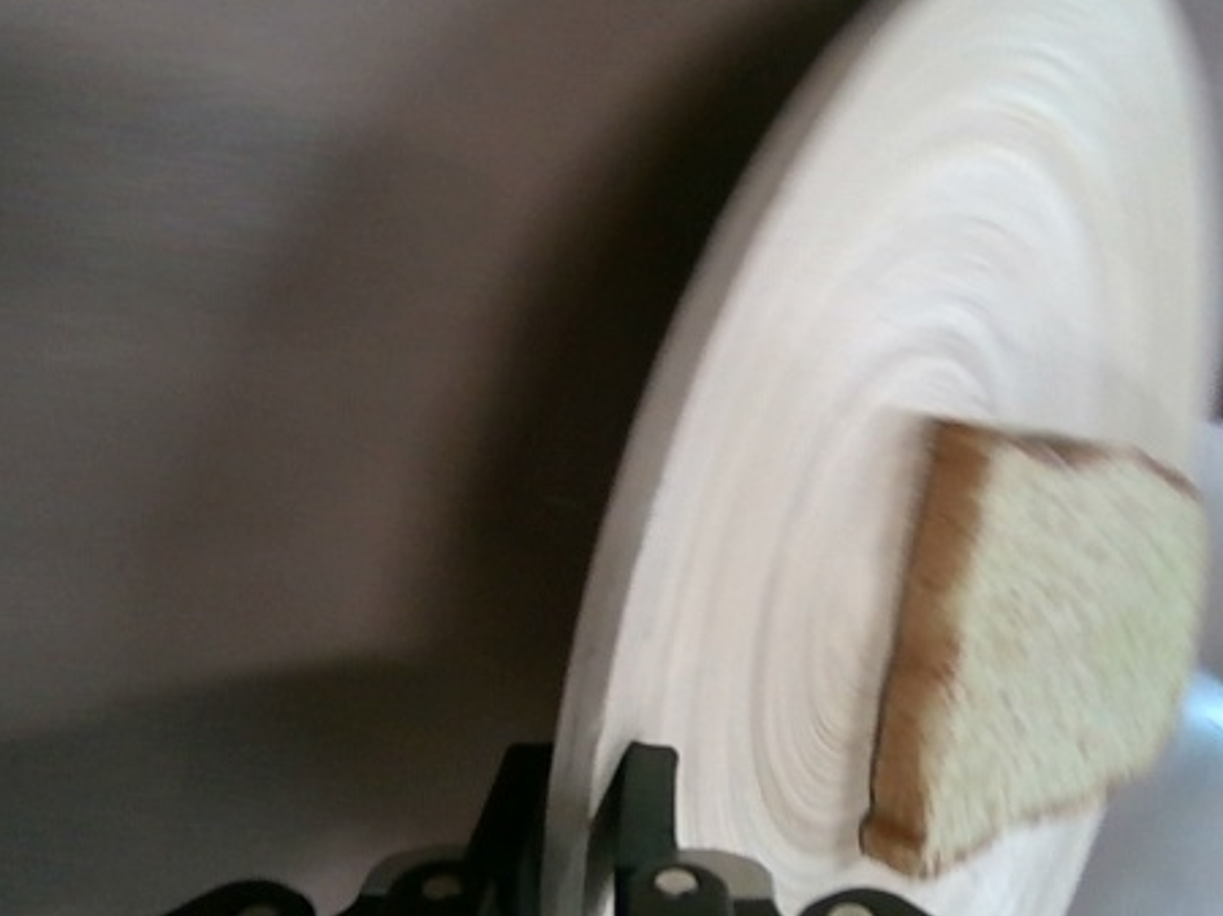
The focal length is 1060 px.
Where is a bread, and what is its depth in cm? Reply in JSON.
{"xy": [1050, 615], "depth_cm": 29.0}
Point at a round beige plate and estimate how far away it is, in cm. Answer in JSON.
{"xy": [963, 226], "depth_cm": 24.6}
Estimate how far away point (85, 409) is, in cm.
12.4
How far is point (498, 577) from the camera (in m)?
0.185
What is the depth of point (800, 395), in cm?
21.8
